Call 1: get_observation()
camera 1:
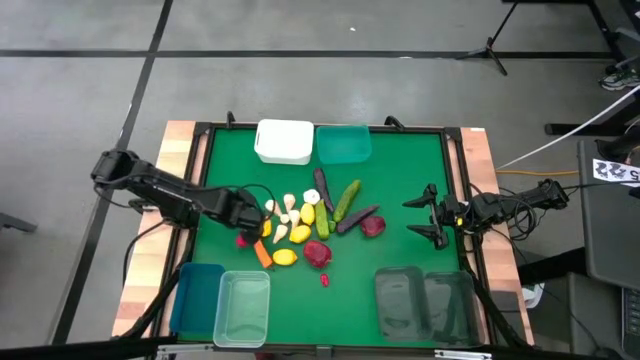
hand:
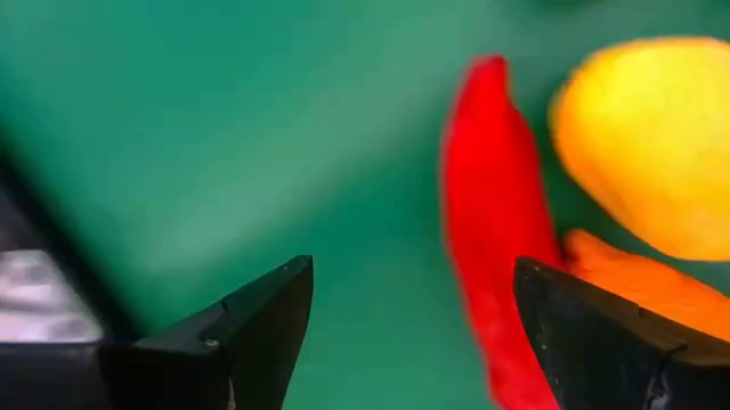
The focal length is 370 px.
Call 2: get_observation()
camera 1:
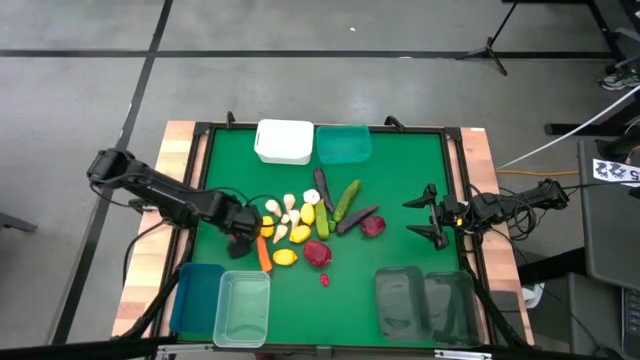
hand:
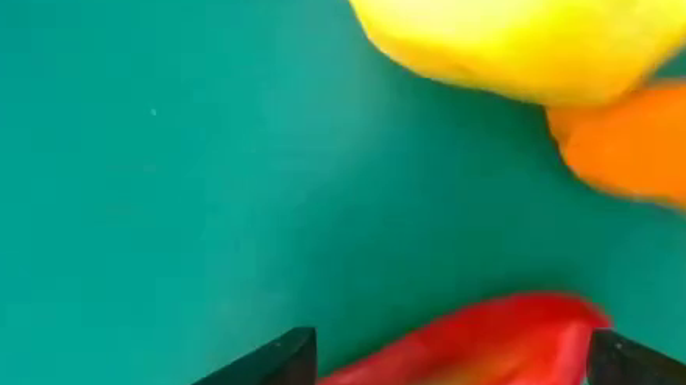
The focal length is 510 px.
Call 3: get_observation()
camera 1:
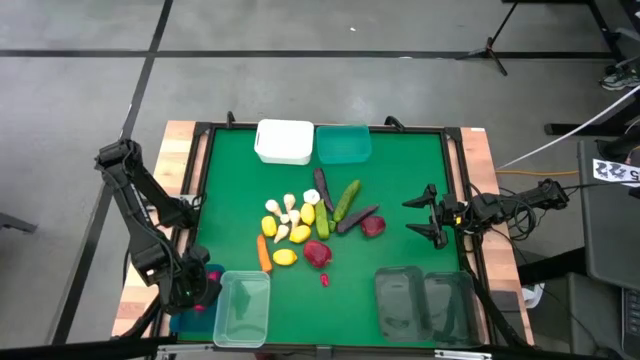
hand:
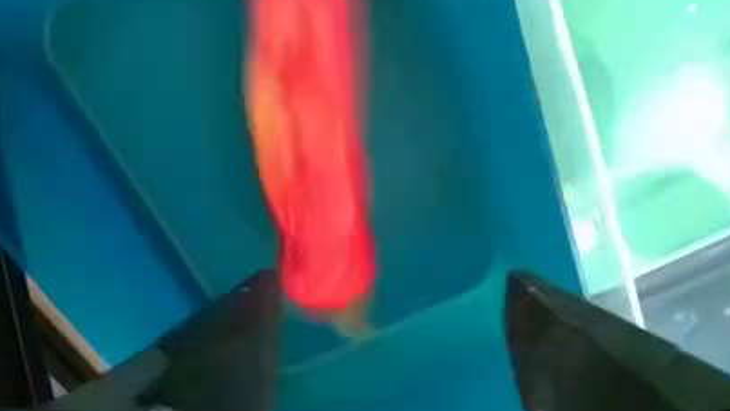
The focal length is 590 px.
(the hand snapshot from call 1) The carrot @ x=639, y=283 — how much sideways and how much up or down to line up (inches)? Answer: 3.1 right / 0.4 down
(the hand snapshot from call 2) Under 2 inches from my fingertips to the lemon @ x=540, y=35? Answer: No.
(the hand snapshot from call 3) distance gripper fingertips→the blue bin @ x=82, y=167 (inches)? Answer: 4.5
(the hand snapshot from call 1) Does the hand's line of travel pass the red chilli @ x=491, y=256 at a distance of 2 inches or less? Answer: Yes.
